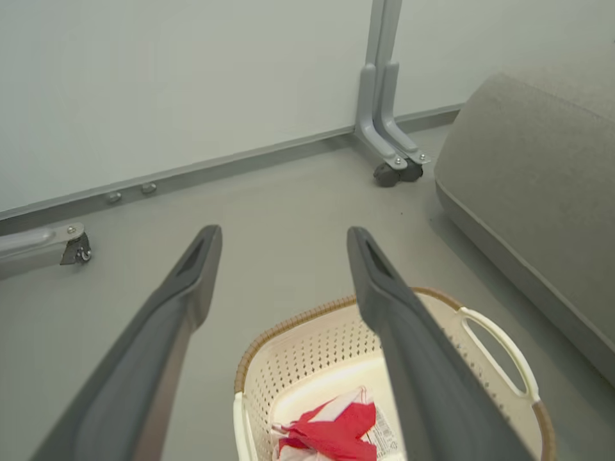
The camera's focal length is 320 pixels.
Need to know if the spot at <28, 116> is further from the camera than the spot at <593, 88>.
yes
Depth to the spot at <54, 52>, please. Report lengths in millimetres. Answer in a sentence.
The distance between the lens and the spot at <54, 52> is 474 mm.
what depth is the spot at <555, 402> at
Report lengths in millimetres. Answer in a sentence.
The camera's distance to the spot at <555, 402> comes out to 482 mm.
